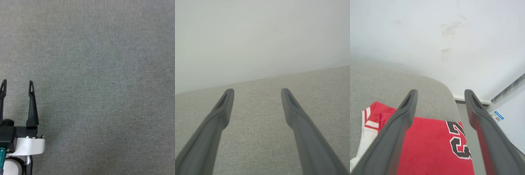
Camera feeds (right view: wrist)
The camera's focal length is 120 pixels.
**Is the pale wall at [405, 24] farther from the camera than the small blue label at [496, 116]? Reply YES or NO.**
NO

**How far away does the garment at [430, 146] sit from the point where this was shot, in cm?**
20.8 cm

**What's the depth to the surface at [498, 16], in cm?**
41.7 cm

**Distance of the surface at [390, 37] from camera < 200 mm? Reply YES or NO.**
NO

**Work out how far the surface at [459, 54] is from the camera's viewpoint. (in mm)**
523 mm

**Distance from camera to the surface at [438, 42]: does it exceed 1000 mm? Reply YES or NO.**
NO

